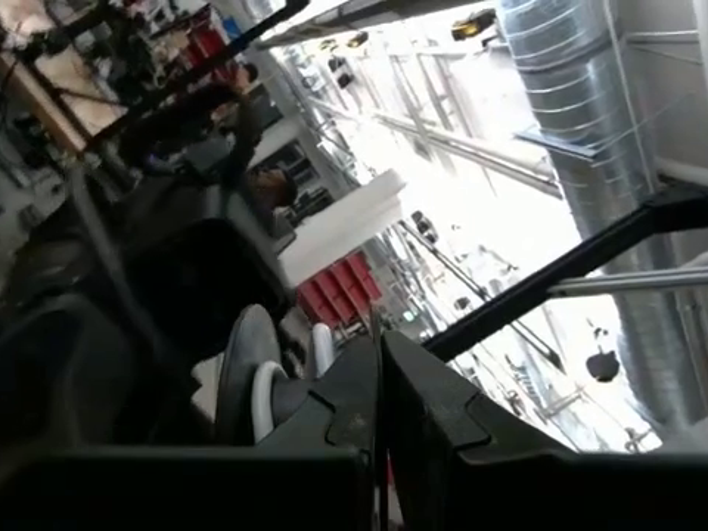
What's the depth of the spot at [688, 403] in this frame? Approximately 319.0cm.
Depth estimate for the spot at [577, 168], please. Approximately 278.3cm.
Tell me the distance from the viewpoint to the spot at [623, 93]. Approximately 251.1cm.
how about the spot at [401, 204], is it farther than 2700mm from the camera Yes.
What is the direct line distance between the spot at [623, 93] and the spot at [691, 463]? Approximately 295.8cm.
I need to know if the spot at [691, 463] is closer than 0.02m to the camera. No.
